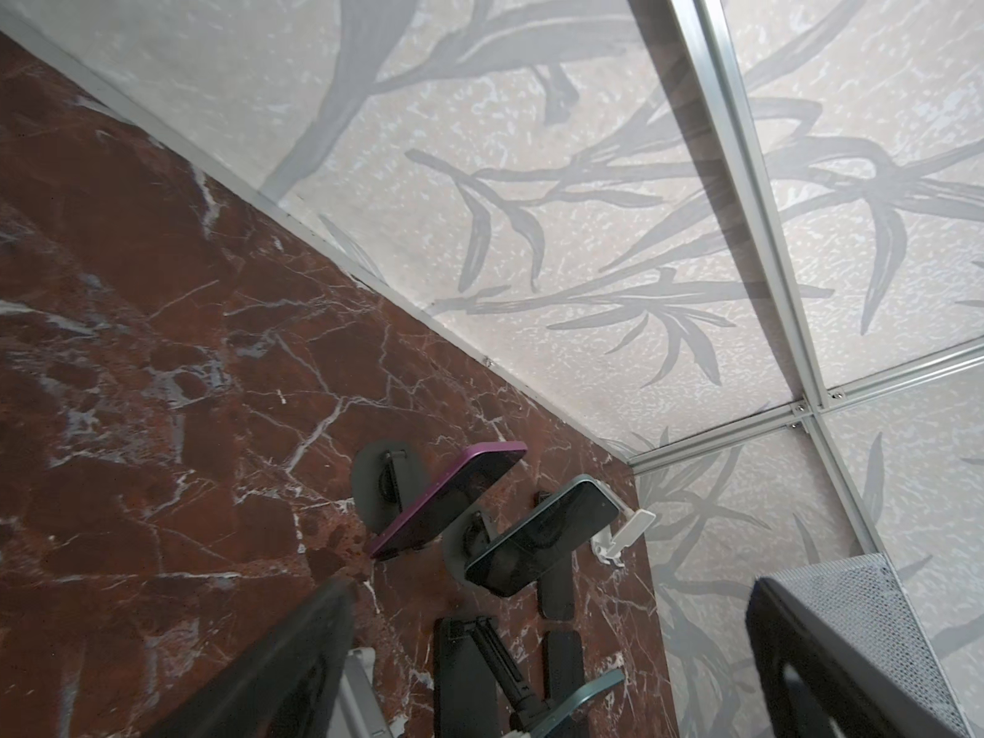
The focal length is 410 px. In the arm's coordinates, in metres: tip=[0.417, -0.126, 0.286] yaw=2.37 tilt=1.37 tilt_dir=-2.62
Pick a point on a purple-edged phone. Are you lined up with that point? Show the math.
Purple-edged phone: pixel (484, 462)
Where the gripper would land, going straight down: (106, 716)
Error right in the image ≈ 0.110 m
Error up in the image ≈ 0.142 m
Image right, in the arm's axes = (cos(yaw), sin(yaw)) = (cos(2.37), sin(2.37)) = (-0.717, 0.697)
Image up, in the arm's axes = (-sin(yaw), cos(yaw)) = (-0.697, -0.717)
Move = error right · image right + error up · image up = 0.110 · (-0.717, 0.697) + 0.142 · (-0.697, -0.717) = (-0.178, -0.025) m
Goal = tip + move = (0.417, -0.126) + (-0.178, -0.025) = (0.239, -0.151) m
Length of the move = √((-0.178)² + (-0.025)²) = 0.180 m
Lined up (within 0.02 m)? 0.180 ≥ 0.02, so no
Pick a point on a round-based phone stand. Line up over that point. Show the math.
Round-based phone stand: pixel (468, 536)
Where the gripper would land, going straight down: (106, 716)
Error right in the image ≈ 0.216 m
Error up in the image ≈ 0.158 m
Image right, in the arm's axes = (cos(yaw), sin(yaw)) = (cos(2.37), sin(2.37)) = (-0.717, 0.697)
Image up, in the arm's axes = (-sin(yaw), cos(yaw)) = (-0.697, -0.717)
Move = error right · image right + error up · image up = 0.216 · (-0.717, 0.697) + 0.158 · (-0.697, -0.717) = (-0.265, 0.037) m
Goal = tip + move = (0.417, -0.126) + (-0.265, 0.037) = (0.152, -0.089) m
Length of the move = √((-0.265)² + 0.037²) = 0.268 m
Already lined up (within 0.02 m)? 0.268 ≥ 0.02, so no
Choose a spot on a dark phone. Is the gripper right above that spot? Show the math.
Dark phone: pixel (579, 511)
Where the gripper would land, going straight down: (106, 716)
Error right in the image ≈ 0.226 m
Error up in the image ≈ 0.148 m
Image right, in the arm's axes = (cos(yaw), sin(yaw)) = (cos(2.37), sin(2.37)) = (-0.717, 0.697)
Image up, in the arm's axes = (-sin(yaw), cos(yaw)) = (-0.697, -0.717)
Move = error right · image right + error up · image up = 0.226 · (-0.717, 0.697) + 0.148 · (-0.697, -0.717) = (-0.265, 0.051) m
Goal = tip + move = (0.417, -0.126) + (-0.265, 0.051) = (0.152, -0.075) m
Length of the move = √((-0.265)² + 0.051²) = 0.270 m
Lined up (within 0.02 m)? 0.270 ≥ 0.02, so no
